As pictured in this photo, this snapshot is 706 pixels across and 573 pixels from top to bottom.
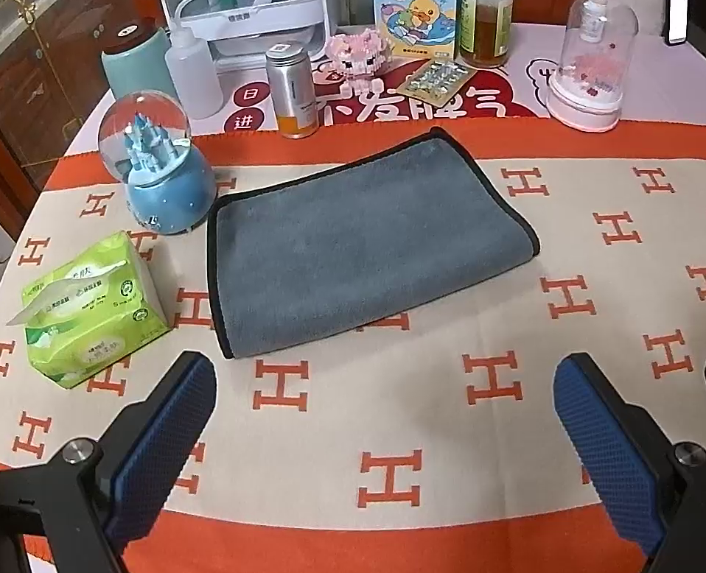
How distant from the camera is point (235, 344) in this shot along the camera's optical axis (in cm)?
35.9

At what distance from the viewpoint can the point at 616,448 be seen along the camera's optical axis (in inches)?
3.18

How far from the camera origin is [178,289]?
0.426 m

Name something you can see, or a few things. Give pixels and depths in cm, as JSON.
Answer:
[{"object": "pink dome", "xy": [593, 68], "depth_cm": 44.0}, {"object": "grey towel", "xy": [361, 244], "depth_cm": 41.9}, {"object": "blue snow globe", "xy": [162, 171], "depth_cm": 41.1}, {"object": "green tissue pack", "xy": [88, 311], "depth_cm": 34.7}, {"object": "phone", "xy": [678, 5], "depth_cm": 56.2}, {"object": "can", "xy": [295, 90], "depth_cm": 47.4}]

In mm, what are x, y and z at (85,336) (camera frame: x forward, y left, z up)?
(340, 229, -48)

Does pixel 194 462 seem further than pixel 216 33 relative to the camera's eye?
No

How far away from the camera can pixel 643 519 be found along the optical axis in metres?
0.065

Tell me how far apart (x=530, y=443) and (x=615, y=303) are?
158 millimetres

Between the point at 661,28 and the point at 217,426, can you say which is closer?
the point at 217,426

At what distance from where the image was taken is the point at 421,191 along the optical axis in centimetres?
44.7

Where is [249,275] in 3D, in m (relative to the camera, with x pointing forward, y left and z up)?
(0.413, 0.096, 0.009)

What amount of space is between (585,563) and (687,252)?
33.1 cm

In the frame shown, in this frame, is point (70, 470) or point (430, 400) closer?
point (70, 470)

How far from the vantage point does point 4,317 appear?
1.391 ft

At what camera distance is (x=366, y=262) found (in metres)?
0.406

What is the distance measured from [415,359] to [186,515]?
22.8 centimetres

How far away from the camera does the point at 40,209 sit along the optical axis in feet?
1.693

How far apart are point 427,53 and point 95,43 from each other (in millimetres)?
731
